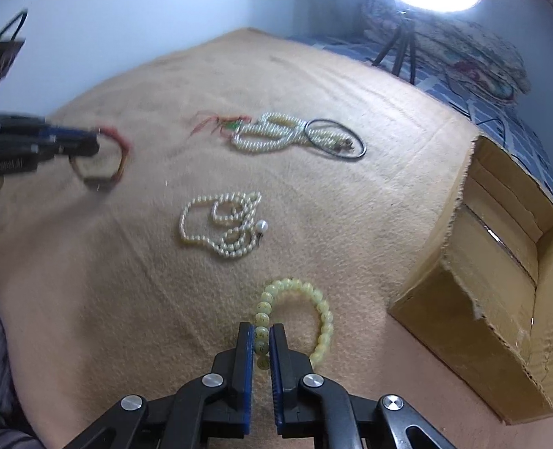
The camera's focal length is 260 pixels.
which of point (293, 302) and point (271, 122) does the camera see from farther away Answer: point (271, 122)
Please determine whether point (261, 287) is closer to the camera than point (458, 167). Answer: Yes
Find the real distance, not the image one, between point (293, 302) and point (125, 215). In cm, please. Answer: 15.1
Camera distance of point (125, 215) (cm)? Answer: 19.0
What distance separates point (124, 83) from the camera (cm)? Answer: 37.0
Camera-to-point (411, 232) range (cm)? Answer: 20.1
